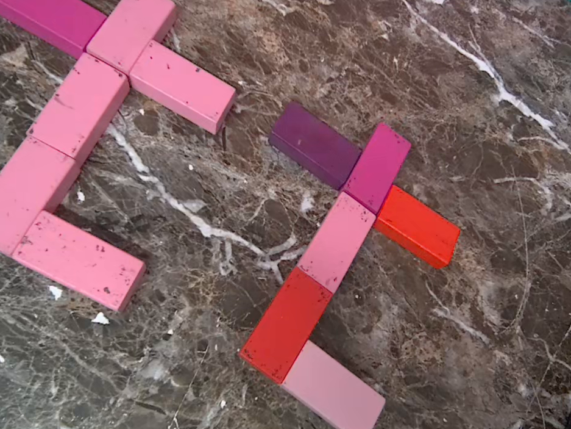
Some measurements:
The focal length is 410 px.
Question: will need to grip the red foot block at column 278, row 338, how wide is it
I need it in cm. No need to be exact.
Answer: Roughly 3 centimeters.

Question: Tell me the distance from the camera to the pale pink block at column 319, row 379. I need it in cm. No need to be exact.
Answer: I'd say 25 centimeters.

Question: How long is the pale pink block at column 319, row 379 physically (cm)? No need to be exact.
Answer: Roughly 6 centimeters at its longest.

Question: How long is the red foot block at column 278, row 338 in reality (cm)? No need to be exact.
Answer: 6 centimeters.

